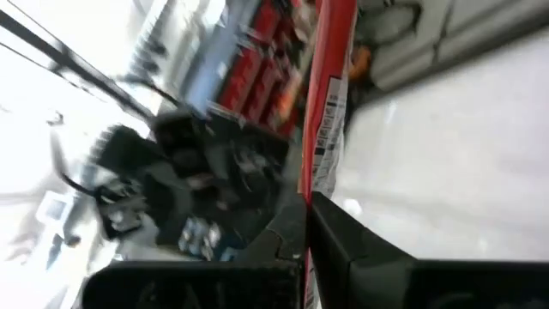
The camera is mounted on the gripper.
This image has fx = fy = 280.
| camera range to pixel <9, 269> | 3.4 m |
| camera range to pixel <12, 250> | 3.4 m |
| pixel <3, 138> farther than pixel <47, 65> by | 0.9 m |
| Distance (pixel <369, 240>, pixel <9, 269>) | 4.8 m |
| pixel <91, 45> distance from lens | 3.1 m |
